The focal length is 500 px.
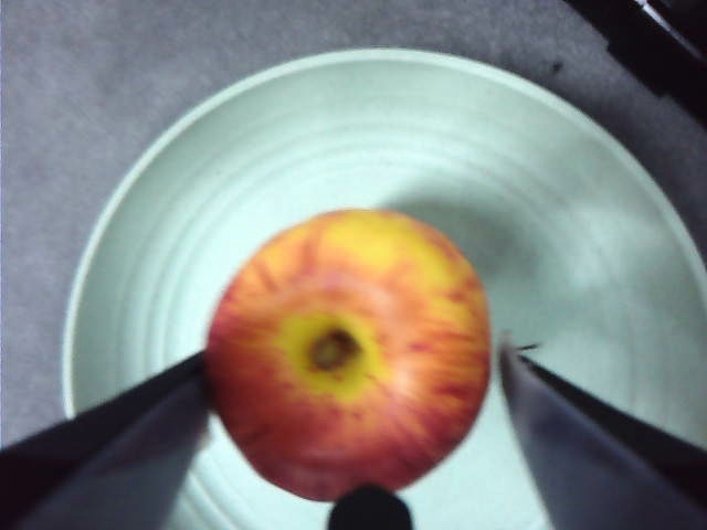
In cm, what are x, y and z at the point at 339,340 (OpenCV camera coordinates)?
(-0.5, 1.7, 11.2)

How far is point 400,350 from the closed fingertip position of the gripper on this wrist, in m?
0.032

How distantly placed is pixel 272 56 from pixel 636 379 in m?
0.165

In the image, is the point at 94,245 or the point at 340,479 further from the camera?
the point at 94,245

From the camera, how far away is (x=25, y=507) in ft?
0.206

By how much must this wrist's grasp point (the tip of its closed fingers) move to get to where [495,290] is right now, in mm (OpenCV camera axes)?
(45, -17, 33)

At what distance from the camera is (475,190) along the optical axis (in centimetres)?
16.6

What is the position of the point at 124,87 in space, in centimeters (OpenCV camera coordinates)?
(-9.1, -6.8, 19.2)

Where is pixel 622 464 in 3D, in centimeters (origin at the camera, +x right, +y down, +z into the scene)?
(4.3, 3.3, 8.2)

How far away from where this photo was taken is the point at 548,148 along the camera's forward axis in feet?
0.488

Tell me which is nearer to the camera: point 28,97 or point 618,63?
point 618,63

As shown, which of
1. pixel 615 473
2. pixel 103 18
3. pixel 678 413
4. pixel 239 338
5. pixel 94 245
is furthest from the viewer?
pixel 103 18

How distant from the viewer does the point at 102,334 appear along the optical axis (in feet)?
0.580

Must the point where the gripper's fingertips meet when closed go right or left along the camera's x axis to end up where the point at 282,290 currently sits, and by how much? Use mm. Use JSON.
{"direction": "left", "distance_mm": 17}

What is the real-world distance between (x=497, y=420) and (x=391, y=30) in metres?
0.137

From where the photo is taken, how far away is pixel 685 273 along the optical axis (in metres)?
0.139

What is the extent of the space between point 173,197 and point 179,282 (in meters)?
0.032

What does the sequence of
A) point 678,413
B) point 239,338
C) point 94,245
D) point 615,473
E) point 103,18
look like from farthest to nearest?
point 103,18 > point 94,245 > point 678,413 > point 239,338 > point 615,473

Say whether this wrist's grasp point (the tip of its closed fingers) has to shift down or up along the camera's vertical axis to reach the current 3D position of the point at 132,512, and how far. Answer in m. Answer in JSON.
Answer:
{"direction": "down", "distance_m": 0.018}

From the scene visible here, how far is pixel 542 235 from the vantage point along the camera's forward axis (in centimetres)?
16.3

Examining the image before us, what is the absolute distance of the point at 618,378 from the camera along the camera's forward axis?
6.21 inches

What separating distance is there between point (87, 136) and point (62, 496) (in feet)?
0.538

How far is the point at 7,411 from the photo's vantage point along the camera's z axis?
20.4 cm

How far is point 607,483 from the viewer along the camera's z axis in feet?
0.284

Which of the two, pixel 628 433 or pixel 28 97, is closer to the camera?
pixel 628 433

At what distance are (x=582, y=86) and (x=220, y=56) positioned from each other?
12.7 cm

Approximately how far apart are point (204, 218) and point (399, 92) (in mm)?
82
